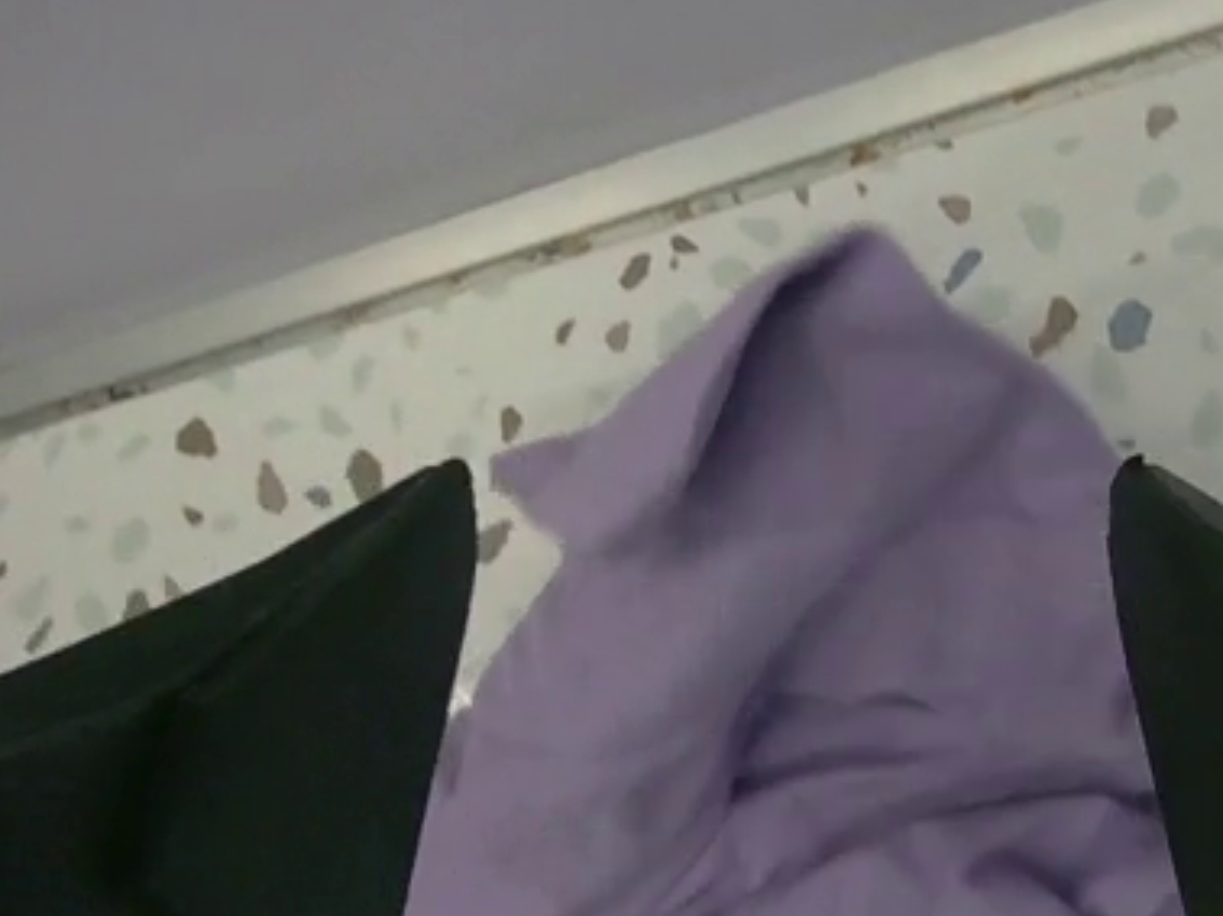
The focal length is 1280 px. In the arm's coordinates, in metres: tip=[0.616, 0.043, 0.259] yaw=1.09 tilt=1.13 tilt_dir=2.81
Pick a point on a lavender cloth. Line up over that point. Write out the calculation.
Lavender cloth: pixel (791, 817)
Spot straight below the gripper: (1020, 573)
Offset right in the image ≈ -0.078 m
Offset up in the image ≈ -0.069 m
Image right, in the arm's axes = (cos(yaw), sin(yaw)) = (cos(1.09), sin(1.09)) = (0.462, 0.887)
Image up, in the arm's axes = (-sin(yaw), cos(yaw)) = (-0.887, 0.462)
Move = offset right × image right + offset up × image up = -0.078 × (0.462, 0.887) + (-0.069) × (-0.887, 0.462) = (0.025, -0.101) m
Target = tip + move = (0.616, 0.043) + (0.025, -0.101) = (0.641, -0.058) m
Distance to move = √(0.025² + (-0.101)²) = 0.104 m
Lined up to begin with (within 0.02 m)? 0.104 ≥ 0.02, so no
